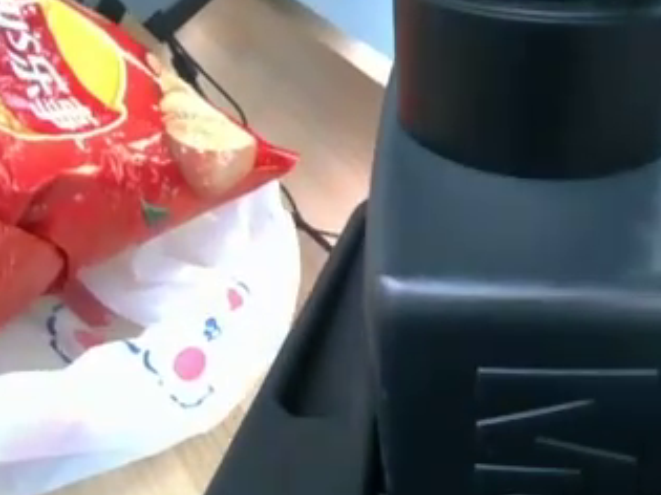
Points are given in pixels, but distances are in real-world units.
(1) Distance, point (330, 483) to point (536, 422)?
Solution: They're about 2.4cm apart.
(2) How far from the camera would you say point (594, 273) is?
Solution: Approximately 5.8cm.
(3) What distance is point (267, 80) from the camera at?
Solution: About 78.1cm.
